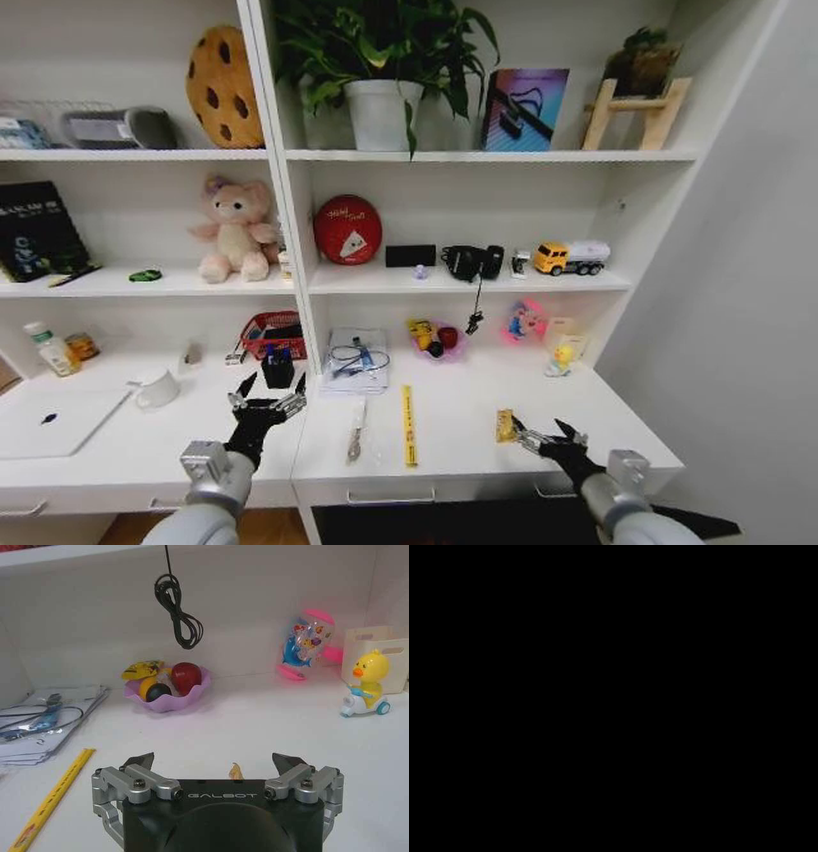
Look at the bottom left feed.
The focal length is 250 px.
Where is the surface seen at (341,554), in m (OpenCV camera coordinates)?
(0.331, -0.345, 0.587)

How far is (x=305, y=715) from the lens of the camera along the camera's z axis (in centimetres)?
50.1

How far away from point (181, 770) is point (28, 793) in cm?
24.9

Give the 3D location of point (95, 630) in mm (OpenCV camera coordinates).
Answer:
(-287, -186, 673)

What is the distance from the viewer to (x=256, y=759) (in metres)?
0.406

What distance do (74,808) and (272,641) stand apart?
59.1 centimetres

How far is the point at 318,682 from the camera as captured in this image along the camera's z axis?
24.51 inches

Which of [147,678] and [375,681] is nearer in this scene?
[375,681]

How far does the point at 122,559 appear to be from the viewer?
0.550m

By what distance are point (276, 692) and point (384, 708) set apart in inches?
8.56

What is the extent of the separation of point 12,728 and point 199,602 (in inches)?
20.47

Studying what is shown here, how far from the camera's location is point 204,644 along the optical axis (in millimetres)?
689

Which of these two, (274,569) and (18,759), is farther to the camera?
(274,569)

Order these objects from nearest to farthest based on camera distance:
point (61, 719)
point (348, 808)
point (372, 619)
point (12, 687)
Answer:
point (348, 808) → point (61, 719) → point (372, 619) → point (12, 687)

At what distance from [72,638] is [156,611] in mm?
249

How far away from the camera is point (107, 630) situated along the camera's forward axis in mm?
672

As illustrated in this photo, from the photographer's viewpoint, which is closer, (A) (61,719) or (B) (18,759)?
(B) (18,759)

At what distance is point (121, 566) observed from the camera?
602 millimetres

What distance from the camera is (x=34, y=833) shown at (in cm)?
32.1

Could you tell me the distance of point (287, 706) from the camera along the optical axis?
1.772 feet

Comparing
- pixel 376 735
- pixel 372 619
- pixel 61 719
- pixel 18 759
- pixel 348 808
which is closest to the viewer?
pixel 348 808

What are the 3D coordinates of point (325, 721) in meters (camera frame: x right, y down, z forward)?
(0.237, 0.042, 0.474)

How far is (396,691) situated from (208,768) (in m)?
0.452
